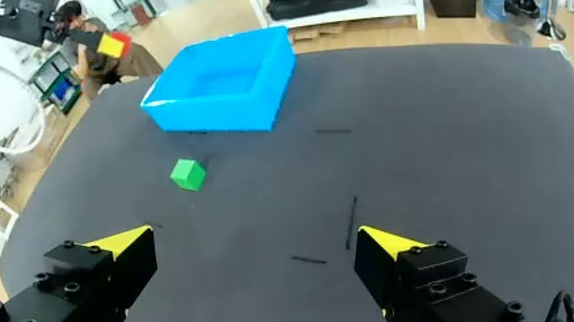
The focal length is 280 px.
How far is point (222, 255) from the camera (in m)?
0.289
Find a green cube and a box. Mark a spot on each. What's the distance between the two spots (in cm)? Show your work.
Green cube: at (188, 174), depth ~ 35.4 cm
Box: at (222, 80), depth ~ 51.8 cm
Offset in the image plane ~ 15.6 cm
Depth offset = 51.8 - 35.4 = 16.4 cm
Distance = sqrt(offset in the image plane**2 + depth offset**2) = sqrt(15.6**2 + 16.4**2) = 22.6 cm
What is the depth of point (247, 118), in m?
0.380
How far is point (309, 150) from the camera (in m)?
0.342
